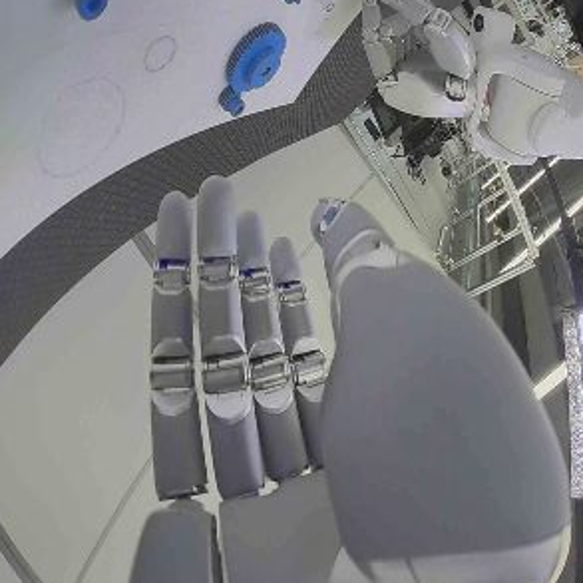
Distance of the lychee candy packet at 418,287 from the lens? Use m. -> I'd need a view that shows the lychee candy packet, and this one doesn't.
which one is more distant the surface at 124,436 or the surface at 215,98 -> The surface at 124,436
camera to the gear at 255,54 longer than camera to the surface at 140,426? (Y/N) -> N
